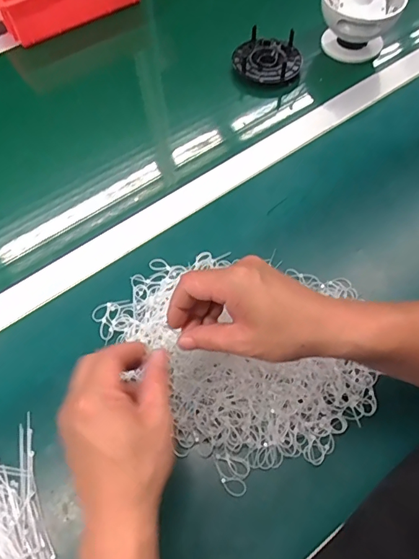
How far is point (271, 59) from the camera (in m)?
0.63
